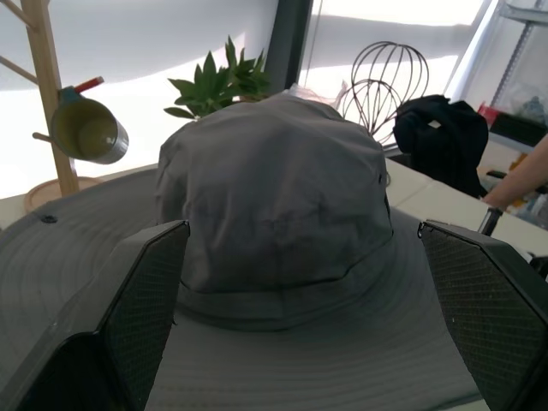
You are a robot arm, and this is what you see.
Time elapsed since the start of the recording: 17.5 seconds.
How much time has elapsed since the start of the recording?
The elapsed time is 17.5 seconds.
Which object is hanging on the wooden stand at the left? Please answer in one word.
Mug
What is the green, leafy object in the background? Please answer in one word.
Plant
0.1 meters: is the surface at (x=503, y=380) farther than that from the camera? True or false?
False.
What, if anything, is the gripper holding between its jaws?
The gripper's jaws are open and do not appear to be holding anything.
